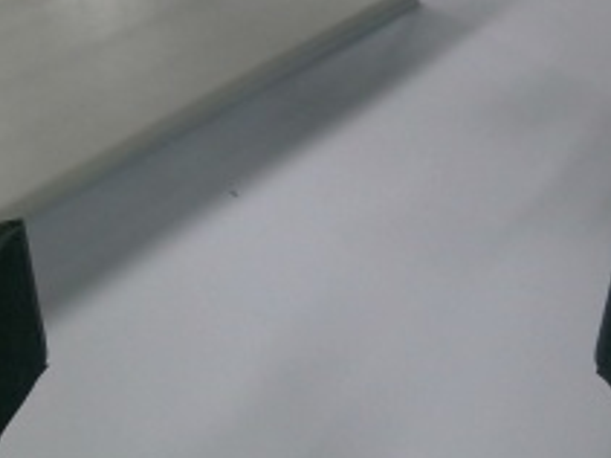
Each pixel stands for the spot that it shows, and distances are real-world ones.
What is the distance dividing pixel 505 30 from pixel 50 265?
0.973ft

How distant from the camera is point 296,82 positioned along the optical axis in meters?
0.326

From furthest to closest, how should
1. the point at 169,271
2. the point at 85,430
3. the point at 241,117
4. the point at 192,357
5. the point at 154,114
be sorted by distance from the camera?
1. the point at 241,117
2. the point at 154,114
3. the point at 169,271
4. the point at 192,357
5. the point at 85,430

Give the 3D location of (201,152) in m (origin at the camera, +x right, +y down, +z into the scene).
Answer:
(-0.047, -0.034, 0.281)

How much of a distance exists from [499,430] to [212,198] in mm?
141

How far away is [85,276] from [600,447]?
0.608ft

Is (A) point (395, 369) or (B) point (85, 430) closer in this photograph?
(B) point (85, 430)

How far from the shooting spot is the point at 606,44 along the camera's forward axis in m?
0.388

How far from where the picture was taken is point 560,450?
0.658 feet

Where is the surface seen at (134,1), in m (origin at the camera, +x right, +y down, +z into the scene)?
(-0.090, -0.120, 0.335)

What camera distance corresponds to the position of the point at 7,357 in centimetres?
8.1

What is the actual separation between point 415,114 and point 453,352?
0.139 m

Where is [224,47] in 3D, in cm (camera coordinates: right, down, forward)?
(-4.0, -8.8, 31.2)

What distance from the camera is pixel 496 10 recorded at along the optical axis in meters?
0.405

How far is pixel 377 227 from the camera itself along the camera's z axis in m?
0.261

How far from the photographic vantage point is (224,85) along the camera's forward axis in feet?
0.955

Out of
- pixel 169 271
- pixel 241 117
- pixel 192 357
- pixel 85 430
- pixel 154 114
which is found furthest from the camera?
pixel 241 117

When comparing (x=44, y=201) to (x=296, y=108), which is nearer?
(x=44, y=201)

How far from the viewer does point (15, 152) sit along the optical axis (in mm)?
245

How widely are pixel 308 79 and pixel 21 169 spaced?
153 millimetres

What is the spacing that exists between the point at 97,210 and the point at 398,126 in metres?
0.149

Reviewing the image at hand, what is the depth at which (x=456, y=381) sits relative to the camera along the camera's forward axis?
21.4cm

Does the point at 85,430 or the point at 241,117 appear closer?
the point at 85,430
